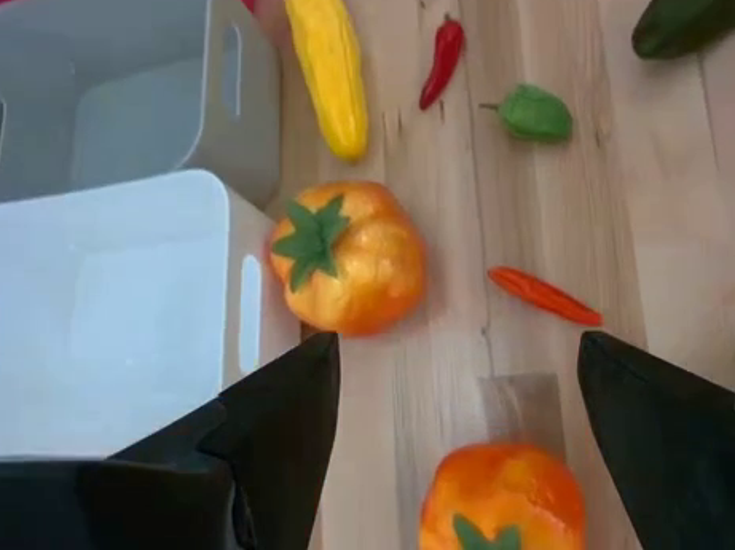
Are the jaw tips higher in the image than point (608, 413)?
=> Yes.
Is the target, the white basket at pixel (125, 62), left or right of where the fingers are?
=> For the white basket at pixel (125, 62), it's left.
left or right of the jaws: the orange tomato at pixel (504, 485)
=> Right, judging by the image.
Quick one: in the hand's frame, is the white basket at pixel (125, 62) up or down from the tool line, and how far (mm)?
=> In the gripper frame, the vertical correction needed to align with the white basket at pixel (125, 62) is 69 millimeters up.
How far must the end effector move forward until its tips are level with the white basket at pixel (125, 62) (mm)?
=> That'd be 306 millimeters.
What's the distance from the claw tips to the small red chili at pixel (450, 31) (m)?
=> Around 0.249 meters to the small red chili at pixel (450, 31).
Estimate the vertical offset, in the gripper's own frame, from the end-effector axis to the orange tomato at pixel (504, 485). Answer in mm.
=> In the gripper frame, the vertical correction needed to align with the orange tomato at pixel (504, 485) is 93 millimeters down.
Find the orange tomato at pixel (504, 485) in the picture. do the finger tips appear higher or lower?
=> The finger tips are higher in the picture.
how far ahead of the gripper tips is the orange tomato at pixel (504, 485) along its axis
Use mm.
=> Around 64 millimeters forward.
